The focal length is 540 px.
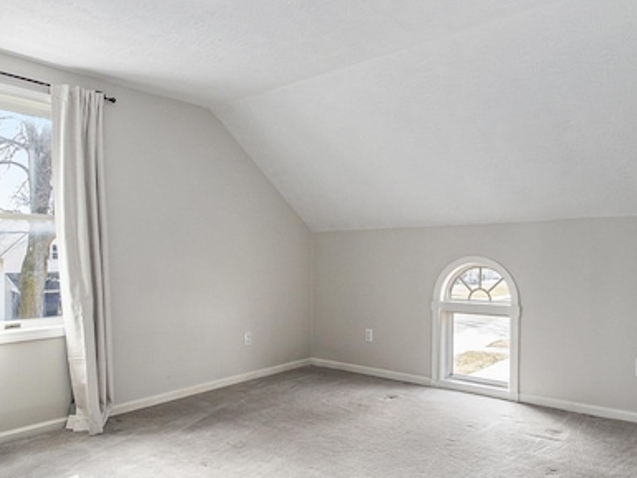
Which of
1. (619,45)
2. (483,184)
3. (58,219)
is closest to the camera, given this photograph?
(619,45)

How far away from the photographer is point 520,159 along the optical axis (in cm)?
366

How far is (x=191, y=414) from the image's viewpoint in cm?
375

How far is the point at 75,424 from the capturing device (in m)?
3.39

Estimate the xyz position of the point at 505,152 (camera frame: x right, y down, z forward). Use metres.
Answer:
(1.26, -0.58, 3.66)

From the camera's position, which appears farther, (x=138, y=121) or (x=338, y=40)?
(x=138, y=121)

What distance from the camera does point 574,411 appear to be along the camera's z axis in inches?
151

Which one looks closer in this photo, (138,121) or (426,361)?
(138,121)

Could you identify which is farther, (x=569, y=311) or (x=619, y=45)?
(x=569, y=311)

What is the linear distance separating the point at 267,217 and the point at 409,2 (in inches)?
109

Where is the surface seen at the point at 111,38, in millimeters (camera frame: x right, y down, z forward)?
(-1163, -1122, 3028)

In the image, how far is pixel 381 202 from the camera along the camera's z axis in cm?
470

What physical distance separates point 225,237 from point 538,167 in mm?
2520

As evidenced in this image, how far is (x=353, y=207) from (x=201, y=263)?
1.47m

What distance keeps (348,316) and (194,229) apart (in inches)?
70.0

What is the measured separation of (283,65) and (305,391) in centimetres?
255

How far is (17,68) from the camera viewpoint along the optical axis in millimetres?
3300

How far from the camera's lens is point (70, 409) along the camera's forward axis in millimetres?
3522

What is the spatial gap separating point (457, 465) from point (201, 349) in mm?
2299

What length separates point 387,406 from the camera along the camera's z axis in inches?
157

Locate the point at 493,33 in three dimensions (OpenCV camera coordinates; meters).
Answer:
(0.93, -1.08, 2.88)

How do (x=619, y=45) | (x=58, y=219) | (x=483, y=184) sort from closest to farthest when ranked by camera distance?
1. (x=619, y=45)
2. (x=58, y=219)
3. (x=483, y=184)

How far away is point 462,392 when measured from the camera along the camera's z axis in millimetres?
4364
